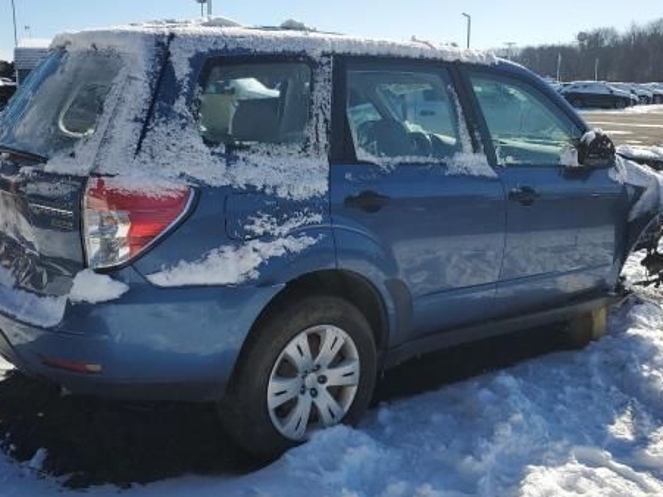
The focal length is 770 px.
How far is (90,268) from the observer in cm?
283

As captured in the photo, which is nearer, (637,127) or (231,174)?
(231,174)

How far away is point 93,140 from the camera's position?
9.53 feet

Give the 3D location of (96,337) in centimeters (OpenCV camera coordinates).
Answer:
(-87, 33, 283)

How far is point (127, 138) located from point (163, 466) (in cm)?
143

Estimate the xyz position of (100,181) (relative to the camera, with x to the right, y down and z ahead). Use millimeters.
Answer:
(-840, -244, 2784)

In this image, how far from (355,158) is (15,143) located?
4.87 feet

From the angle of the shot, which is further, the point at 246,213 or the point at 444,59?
the point at 444,59

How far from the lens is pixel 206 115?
120 inches

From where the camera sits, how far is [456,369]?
4.53 meters

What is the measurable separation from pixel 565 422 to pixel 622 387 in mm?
687

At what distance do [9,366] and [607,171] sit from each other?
3.64 m

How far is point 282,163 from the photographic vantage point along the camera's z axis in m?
3.18

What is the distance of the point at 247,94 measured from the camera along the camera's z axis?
3.20 m

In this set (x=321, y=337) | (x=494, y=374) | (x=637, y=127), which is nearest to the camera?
(x=321, y=337)

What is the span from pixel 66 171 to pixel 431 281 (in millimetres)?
1759

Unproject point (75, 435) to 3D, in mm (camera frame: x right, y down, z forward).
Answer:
(-1175, 860, 3528)

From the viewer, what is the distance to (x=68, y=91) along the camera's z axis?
328 centimetres

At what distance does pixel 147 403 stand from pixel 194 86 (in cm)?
128

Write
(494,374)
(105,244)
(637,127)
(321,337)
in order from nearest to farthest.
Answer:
(105,244) < (321,337) < (494,374) < (637,127)

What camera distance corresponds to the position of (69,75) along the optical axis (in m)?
3.33

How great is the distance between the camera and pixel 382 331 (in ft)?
11.9

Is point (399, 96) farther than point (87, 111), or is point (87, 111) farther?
point (399, 96)
